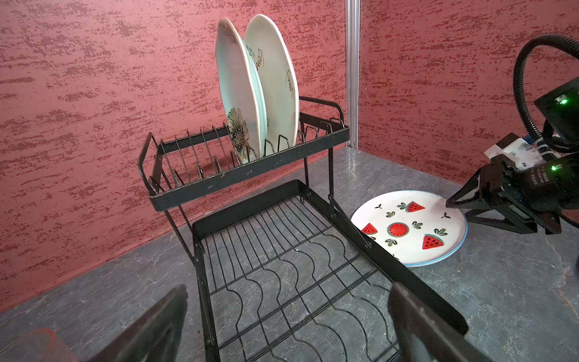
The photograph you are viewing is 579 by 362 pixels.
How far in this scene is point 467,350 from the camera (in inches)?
2.32

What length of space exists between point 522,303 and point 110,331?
0.664 meters

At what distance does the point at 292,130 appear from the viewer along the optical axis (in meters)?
0.270

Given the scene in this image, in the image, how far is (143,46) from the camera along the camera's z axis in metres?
0.424

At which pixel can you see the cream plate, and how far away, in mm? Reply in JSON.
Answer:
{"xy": [279, 81], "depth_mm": 295}

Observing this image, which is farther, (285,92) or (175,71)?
(175,71)

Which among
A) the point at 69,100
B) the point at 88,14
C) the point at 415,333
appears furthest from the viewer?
the point at 69,100

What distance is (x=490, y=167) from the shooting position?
30.0cm

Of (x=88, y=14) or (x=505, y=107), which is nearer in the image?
(x=88, y=14)

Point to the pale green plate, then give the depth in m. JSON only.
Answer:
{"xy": [238, 94], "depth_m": 0.340}

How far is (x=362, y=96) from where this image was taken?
2.536ft

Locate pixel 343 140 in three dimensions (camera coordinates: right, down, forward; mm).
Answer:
(81, -53, 291)

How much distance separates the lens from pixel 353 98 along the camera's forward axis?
0.784 m

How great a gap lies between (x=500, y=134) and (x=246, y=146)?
0.601 metres

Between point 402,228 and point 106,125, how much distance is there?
659 mm

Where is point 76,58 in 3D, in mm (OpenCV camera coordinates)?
(-395, -213, 380)

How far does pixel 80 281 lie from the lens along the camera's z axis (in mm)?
462

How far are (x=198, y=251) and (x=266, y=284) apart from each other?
0.157 meters

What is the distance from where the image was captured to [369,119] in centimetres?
78.5
